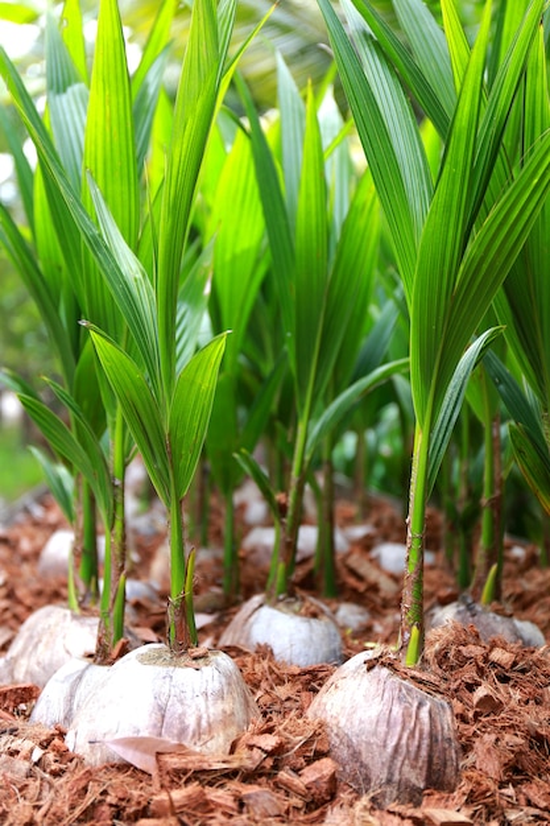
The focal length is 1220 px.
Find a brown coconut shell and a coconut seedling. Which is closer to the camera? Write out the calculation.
Brown coconut shell: at (387, 732), depth ≈ 128.5 cm
Coconut seedling: at (310, 335), depth ≈ 175.3 cm
Depths: 128.5 < 175.3
Closer: brown coconut shell
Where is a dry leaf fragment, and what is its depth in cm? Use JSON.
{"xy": [144, 751], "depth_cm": 129.0}
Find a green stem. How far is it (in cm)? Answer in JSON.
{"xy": [114, 553], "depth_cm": 155.0}
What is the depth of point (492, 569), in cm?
167.9
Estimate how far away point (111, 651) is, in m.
1.523
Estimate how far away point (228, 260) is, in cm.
187.8
